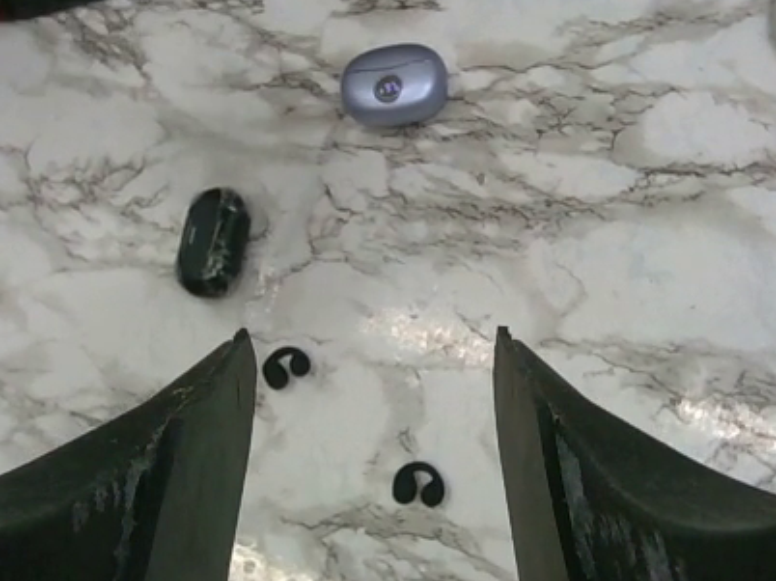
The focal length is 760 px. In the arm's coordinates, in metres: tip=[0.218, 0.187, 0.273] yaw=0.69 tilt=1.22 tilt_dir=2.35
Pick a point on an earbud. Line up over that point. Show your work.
Earbud: at (408, 477)
Where the gripper would land: (517, 462)
Offset right in the image ≈ -0.055 m
Offset up in the image ≈ -0.007 m
Image right, in the arm's axes = (cos(yaw), sin(yaw)) = (cos(0.69), sin(0.69)) = (0.771, 0.637)
Image up, in the arm's axes = (-sin(yaw), cos(yaw)) = (-0.637, 0.771)
Move = offset right × image right + offset up × image up = -0.055 × (0.771, 0.637) + (-0.007) × (-0.637, 0.771) = (-0.038, -0.040) m
Goal = tip + move = (0.218, 0.187) + (-0.038, -0.040) = (0.180, 0.147) m
Distance to move = √((-0.038)² + (-0.040)²) = 0.055 m
Lined up before moving (within 0.02 m)? 0.055 ≥ 0.02, so no
